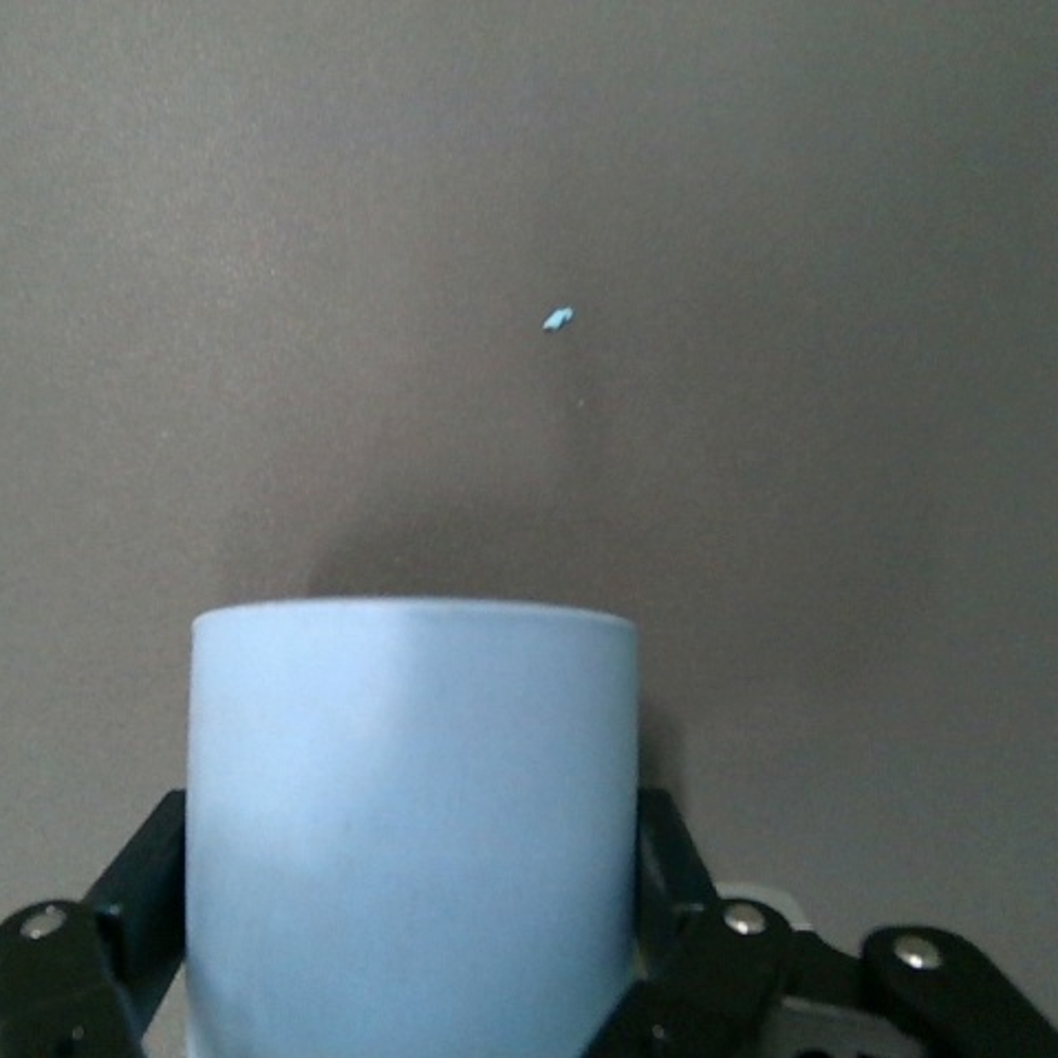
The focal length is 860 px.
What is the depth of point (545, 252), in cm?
20.1
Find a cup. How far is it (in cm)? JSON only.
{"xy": [415, 765], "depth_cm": 10.7}
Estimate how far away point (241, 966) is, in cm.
11.0
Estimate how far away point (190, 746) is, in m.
0.13
